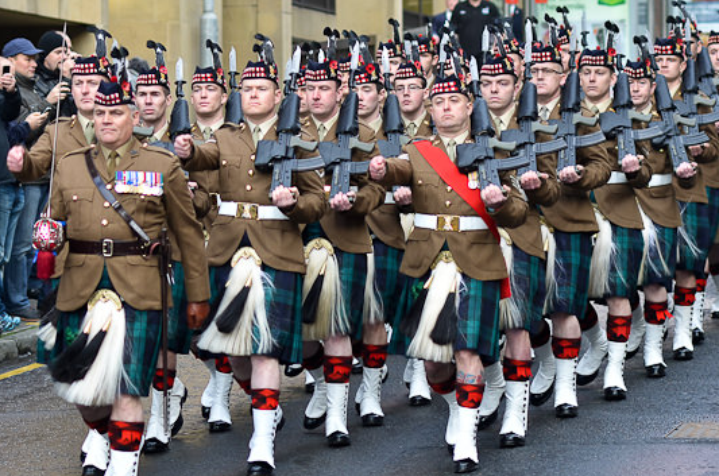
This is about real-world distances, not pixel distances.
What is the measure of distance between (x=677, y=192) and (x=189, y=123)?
6455 millimetres

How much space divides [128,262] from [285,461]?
2055 mm

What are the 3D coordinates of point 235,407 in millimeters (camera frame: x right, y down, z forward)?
(-712, 975, 18671)

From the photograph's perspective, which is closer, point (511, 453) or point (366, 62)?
point (511, 453)

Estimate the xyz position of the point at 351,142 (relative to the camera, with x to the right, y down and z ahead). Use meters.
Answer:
(-0.04, -0.48, 16.19)

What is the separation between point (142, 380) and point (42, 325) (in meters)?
1.03

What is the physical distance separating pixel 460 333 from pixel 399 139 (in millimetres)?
1822

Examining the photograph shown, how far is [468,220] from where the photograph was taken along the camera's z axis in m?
15.7

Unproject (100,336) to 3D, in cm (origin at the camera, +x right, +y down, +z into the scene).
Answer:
(-110, 42, 1388)

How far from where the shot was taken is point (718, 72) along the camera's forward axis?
23.6 m

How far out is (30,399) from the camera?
19413mm

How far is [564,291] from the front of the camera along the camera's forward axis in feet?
59.1

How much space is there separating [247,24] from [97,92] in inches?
1298

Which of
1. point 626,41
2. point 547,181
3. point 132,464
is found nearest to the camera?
point 132,464

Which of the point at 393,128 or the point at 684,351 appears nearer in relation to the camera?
the point at 393,128

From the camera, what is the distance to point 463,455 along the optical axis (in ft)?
49.5

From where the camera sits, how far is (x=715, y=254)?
2364 centimetres

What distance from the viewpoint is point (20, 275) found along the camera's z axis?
24548 millimetres

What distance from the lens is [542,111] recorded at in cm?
1835

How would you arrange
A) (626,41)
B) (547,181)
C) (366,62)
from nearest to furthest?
(547,181) → (366,62) → (626,41)

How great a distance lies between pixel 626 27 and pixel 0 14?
14894mm

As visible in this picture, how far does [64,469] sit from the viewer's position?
51.2 feet

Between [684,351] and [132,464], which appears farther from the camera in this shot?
[684,351]
